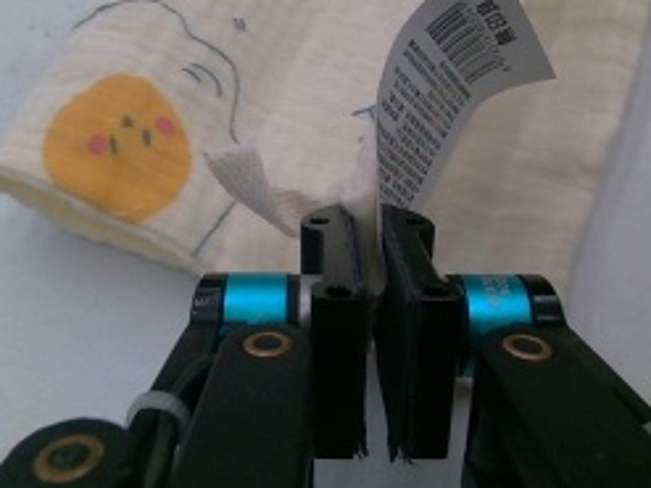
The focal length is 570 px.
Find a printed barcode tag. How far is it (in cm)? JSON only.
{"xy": [467, 48], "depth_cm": 10.6}
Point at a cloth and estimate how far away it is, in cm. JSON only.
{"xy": [304, 22], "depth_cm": 17.3}
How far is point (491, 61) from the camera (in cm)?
11.2
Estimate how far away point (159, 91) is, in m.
0.150
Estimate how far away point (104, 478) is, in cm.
5.3
